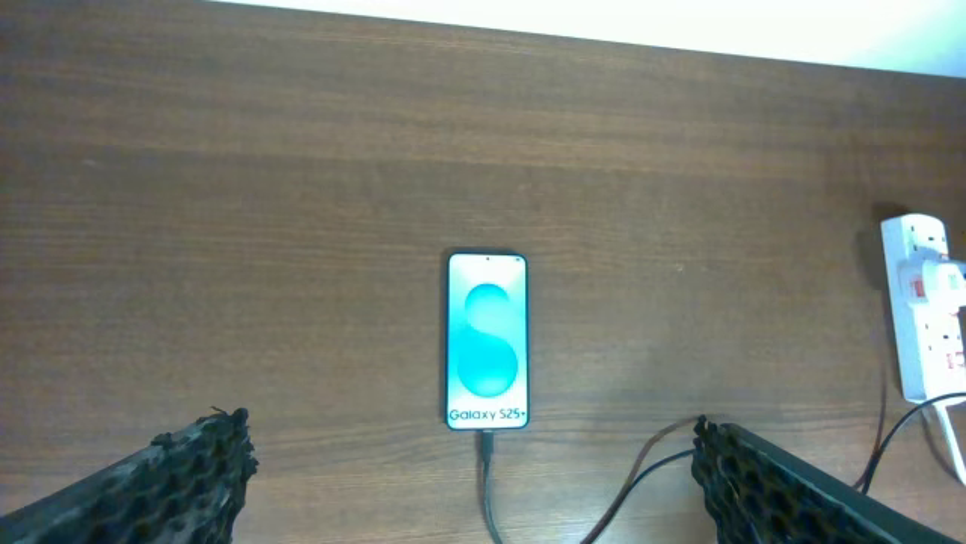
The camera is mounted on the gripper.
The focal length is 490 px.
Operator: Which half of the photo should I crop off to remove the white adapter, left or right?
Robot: Right.
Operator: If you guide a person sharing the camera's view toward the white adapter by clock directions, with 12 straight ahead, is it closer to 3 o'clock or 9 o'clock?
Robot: 3 o'clock.
